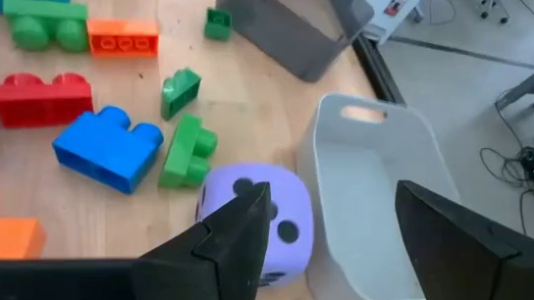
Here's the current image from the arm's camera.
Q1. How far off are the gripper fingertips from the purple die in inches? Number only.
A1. 5

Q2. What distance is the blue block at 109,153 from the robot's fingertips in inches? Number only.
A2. 9

